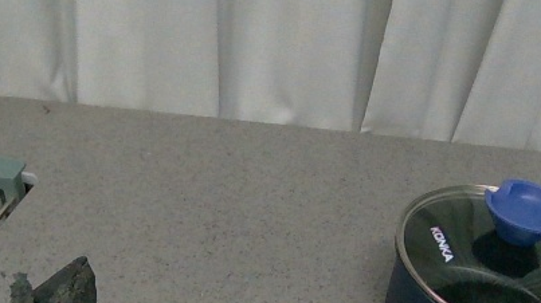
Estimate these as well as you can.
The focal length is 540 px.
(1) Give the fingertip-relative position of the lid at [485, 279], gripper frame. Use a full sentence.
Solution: The fingertips will meet the lid at [485, 279] after a gripper-frame move of 14.3 cm right, 17.8 cm down and 20.7 cm forward.
